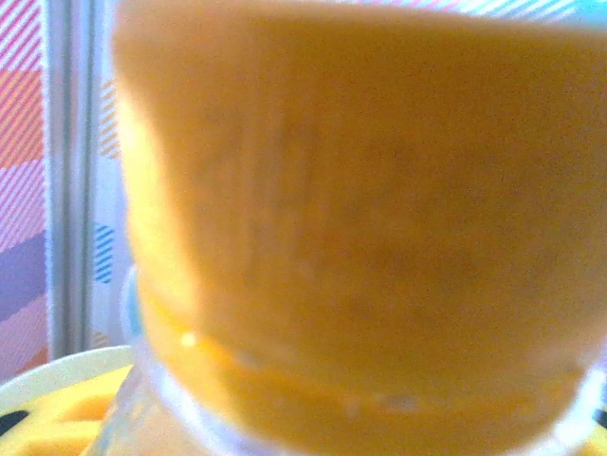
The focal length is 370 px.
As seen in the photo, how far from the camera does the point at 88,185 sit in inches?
16.51

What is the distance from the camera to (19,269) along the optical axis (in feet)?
1.313

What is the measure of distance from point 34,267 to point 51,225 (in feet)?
0.171

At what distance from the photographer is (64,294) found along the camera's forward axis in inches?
18.61

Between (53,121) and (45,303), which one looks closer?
(53,121)

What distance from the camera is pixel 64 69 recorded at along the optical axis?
353mm

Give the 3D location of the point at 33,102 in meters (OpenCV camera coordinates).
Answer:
(-0.248, -0.119, 0.346)

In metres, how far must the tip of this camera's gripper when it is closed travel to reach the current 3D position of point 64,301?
0.493

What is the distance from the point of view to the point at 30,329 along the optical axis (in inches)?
17.73

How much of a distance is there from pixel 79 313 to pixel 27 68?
1.014 feet

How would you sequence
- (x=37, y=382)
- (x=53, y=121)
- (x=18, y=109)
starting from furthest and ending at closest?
1. (x=53, y=121)
2. (x=18, y=109)
3. (x=37, y=382)

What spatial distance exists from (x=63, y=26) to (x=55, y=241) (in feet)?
0.766

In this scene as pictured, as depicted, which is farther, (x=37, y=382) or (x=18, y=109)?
(x=18, y=109)

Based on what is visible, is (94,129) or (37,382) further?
(94,129)

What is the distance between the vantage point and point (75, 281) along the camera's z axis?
0.471 m

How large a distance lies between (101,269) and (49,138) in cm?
17.9

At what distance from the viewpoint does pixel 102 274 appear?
19.10 inches

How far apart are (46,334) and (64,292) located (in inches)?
2.73

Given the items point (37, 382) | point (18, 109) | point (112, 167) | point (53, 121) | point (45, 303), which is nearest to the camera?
point (37, 382)

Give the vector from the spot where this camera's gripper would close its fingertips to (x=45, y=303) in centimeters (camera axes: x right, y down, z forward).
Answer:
(-31.8, 5.8, 36.9)

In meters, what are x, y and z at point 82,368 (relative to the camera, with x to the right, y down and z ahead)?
(-0.190, 0.123, 0.326)

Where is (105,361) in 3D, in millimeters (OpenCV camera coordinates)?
(-176, 121, 337)

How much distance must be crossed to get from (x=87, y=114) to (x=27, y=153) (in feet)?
0.226

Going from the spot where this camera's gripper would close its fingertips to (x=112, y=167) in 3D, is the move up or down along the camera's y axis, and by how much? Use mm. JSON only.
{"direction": "up", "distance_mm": 105}

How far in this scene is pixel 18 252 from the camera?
390 mm

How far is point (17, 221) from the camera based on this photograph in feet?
1.232
